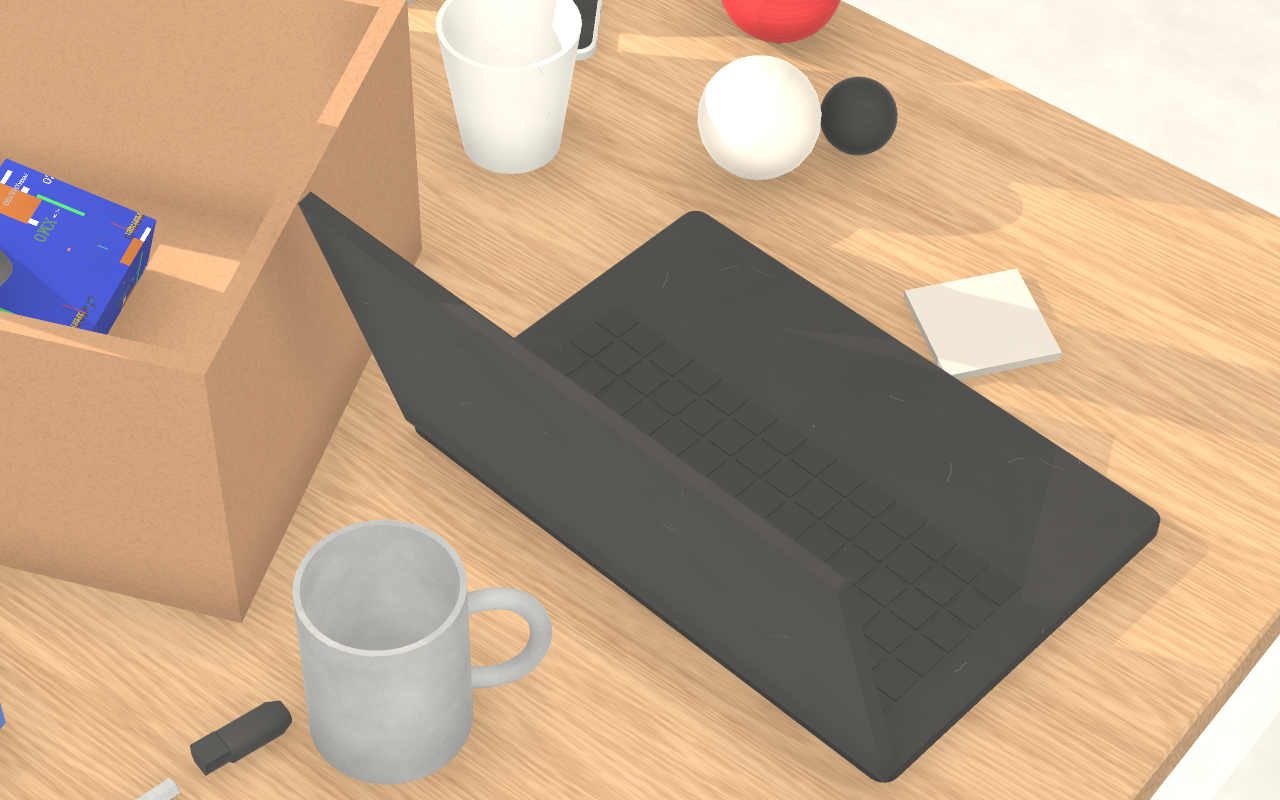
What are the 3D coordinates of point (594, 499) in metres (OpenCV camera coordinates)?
(-0.020, 0.044, 1.186)

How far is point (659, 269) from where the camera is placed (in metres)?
1.402

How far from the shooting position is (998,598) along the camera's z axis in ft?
4.126

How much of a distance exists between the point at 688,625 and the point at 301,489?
0.208 meters

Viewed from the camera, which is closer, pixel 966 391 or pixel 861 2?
pixel 966 391

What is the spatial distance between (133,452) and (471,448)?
17.2 centimetres

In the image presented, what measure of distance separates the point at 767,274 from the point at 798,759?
29.7cm

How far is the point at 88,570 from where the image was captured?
4.134 feet

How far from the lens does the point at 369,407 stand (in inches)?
53.12

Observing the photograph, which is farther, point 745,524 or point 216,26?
point 216,26

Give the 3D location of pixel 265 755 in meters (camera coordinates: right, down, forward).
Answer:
(-0.168, 0.160, 1.207)

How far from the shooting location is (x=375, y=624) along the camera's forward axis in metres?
1.226

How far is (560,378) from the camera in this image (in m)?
1.102

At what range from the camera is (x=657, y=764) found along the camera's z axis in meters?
1.207

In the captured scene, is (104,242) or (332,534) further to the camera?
(104,242)

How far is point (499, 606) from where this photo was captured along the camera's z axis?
1166 mm

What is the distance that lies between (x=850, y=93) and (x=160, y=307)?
386 millimetres
